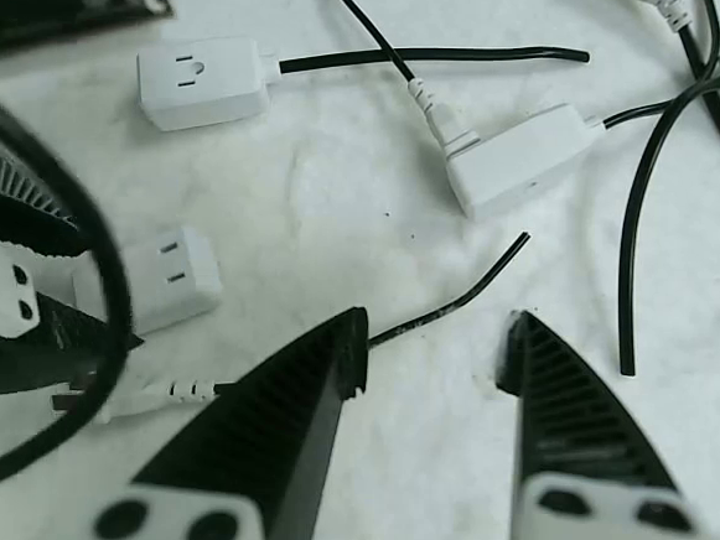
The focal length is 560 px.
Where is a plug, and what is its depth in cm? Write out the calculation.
Location: (205, 82)
Endpoints: (140, 91), (280, 72)
Size in the image = √((280 − 140)² + (91 − 72)²) = 141 px
Actual size ≈ 5.7 cm
Depth = focal length × actual size / size in the image = 560 × 5.7 / 141 = 22.6 cm
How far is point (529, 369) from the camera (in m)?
0.110
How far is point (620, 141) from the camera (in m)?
0.228
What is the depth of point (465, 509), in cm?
19.2
